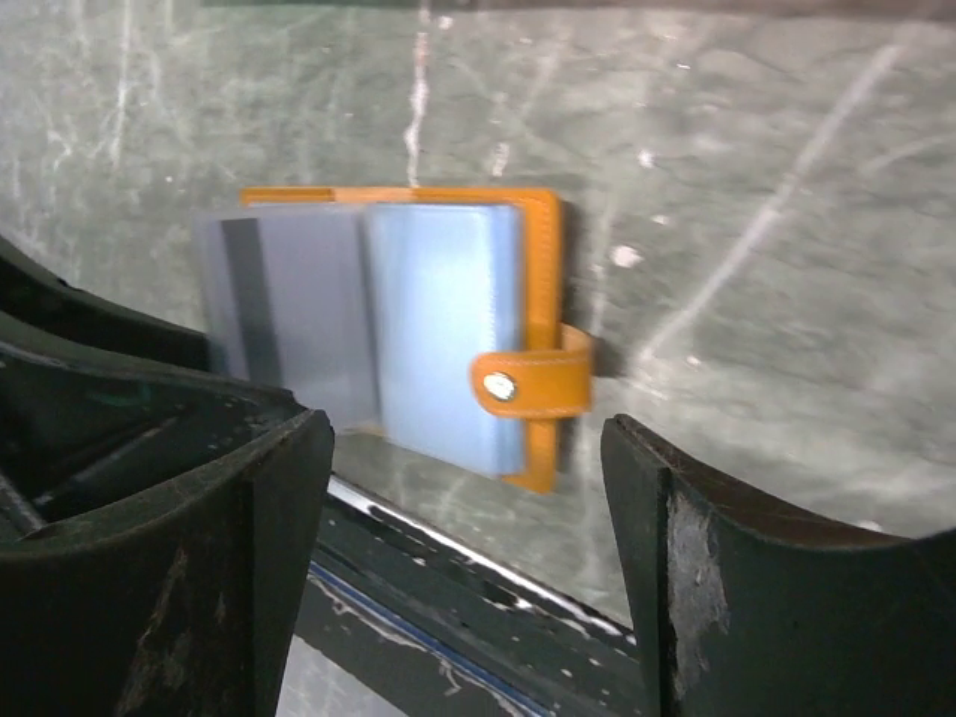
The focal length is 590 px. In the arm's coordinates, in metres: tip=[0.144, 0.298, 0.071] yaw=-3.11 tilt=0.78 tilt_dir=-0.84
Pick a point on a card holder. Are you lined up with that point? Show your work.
Card holder: pixel (535, 384)
Where the gripper would land if it went straight down: (538, 382)
Gap right in the image ≈ -0.001 m
Gap up in the image ≈ -0.001 m
Image right, in the arm's axes = (cos(yaw), sin(yaw)) = (cos(-3.11), sin(-3.11)) = (-1.000, -0.032)
Image up, in the arm's axes = (-sin(yaw), cos(yaw)) = (0.032, -1.000)
Move = gap right × image right + gap up × image up = -0.001 × (-1.000, -0.032) + (-0.001) × (0.032, -1.000) = (0.001, 0.001) m
Target = tip + move = (0.144, 0.298) + (0.001, 0.001) = (0.145, 0.299) m
Distance to move = √(0.001² + 0.001²) = 0.001 m
Lined up (within 0.02 m)? 0.001 < 0.02, so yes
